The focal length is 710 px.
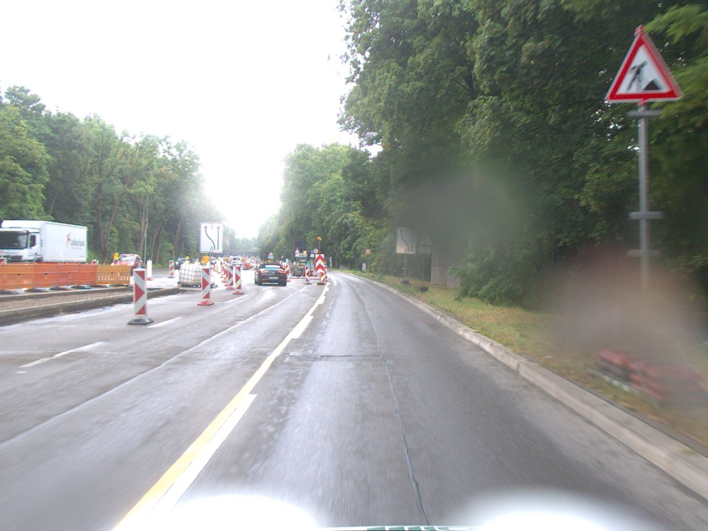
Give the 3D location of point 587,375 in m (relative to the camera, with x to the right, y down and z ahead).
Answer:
(2.86, 1.28, 8.63)

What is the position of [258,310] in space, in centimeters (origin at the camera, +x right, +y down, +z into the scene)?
(-292, 132, 2194)

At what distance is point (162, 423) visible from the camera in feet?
22.4

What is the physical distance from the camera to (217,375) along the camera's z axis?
9.59 metres

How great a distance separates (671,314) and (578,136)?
15.4ft

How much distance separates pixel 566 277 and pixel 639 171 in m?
9.90

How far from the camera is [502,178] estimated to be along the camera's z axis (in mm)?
16968

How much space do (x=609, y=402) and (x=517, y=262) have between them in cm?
1628

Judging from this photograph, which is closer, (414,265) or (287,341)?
(287,341)

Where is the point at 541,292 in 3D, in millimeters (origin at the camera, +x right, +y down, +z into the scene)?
(7223, 1006, 27212)

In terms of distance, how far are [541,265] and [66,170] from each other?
170ft

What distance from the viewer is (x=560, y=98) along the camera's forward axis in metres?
19.7

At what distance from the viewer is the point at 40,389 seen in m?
8.55

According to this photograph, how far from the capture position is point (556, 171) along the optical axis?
1730cm

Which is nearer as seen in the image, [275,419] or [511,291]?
[275,419]

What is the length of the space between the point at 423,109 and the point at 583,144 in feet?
39.7

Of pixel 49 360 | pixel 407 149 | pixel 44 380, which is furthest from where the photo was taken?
pixel 407 149

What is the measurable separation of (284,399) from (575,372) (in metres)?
3.79

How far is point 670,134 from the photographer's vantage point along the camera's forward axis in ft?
47.9

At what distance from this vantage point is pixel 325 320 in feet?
60.6

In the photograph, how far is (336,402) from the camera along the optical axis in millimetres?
7913

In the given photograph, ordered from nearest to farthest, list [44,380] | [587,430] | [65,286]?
[587,430]
[44,380]
[65,286]

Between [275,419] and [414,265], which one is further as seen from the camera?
[414,265]
